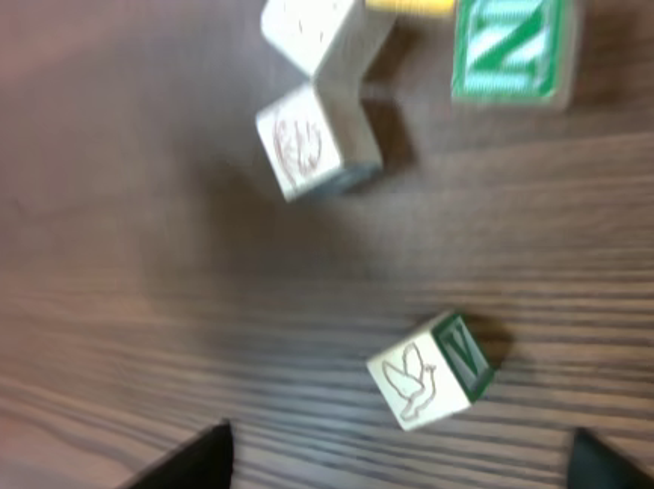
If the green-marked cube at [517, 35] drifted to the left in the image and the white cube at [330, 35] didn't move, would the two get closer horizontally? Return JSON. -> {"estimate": "yes"}
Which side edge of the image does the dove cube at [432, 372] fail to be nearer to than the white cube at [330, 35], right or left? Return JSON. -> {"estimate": "left"}
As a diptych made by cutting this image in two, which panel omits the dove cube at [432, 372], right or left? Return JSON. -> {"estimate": "left"}
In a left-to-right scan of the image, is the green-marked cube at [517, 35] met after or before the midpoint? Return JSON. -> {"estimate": "after"}
